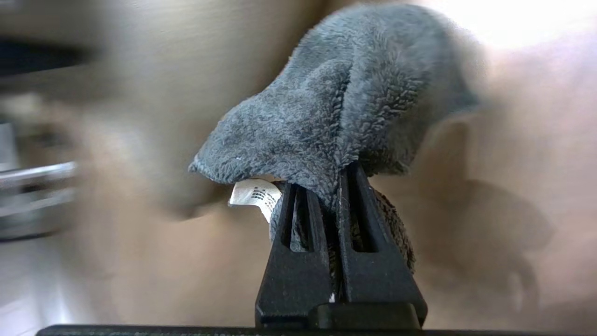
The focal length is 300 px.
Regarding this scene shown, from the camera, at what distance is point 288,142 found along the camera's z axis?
0.341 feet

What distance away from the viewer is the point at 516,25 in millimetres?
191

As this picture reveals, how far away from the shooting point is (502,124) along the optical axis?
206 mm

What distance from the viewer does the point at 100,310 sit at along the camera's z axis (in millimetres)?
1091

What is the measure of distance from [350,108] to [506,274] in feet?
0.666

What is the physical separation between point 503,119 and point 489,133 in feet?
0.040

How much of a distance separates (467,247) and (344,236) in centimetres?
19.5

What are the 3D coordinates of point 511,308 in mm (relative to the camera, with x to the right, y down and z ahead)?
(157, 103, 222)

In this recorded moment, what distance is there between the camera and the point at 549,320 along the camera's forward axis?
0.207 meters

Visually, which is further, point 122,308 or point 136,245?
point 122,308

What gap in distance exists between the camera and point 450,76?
5.05 inches

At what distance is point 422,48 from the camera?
11.4 cm

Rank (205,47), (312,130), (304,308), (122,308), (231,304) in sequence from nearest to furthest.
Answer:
(304,308) → (312,130) → (205,47) → (231,304) → (122,308)

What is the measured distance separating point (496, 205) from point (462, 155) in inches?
1.69

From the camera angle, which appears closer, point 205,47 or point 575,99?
point 575,99

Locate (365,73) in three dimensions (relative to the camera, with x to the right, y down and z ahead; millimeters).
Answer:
(22, -33, 104)

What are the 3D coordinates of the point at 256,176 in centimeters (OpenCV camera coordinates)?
(-1.7, 0.3, 11.9)

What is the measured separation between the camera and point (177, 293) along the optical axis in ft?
2.053

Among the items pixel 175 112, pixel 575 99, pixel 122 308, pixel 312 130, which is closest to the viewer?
pixel 312 130

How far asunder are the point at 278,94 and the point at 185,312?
2.080ft

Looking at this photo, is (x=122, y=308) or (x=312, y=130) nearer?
(x=312, y=130)

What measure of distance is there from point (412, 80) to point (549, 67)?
5.48 inches

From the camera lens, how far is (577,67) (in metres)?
0.176
